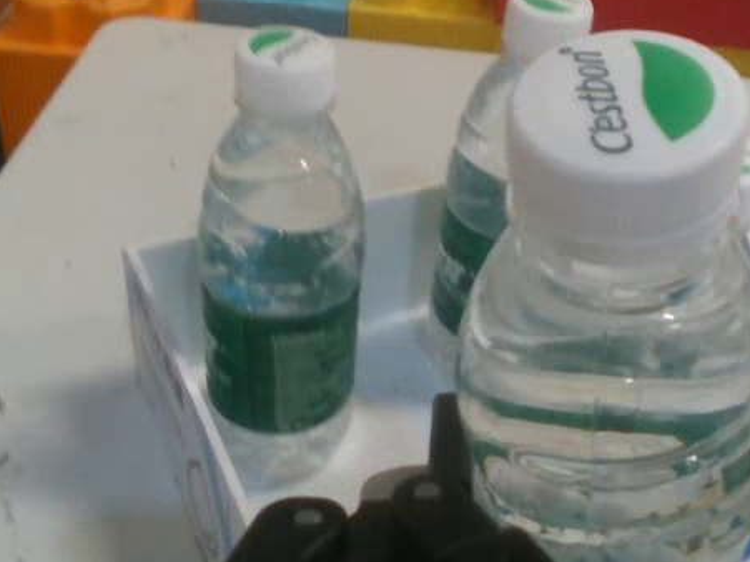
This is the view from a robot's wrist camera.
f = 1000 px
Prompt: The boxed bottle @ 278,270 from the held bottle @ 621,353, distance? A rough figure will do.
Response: 22 centimetres

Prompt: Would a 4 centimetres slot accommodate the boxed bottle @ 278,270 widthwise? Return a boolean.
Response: false

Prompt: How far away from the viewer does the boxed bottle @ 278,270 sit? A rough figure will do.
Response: 34 centimetres

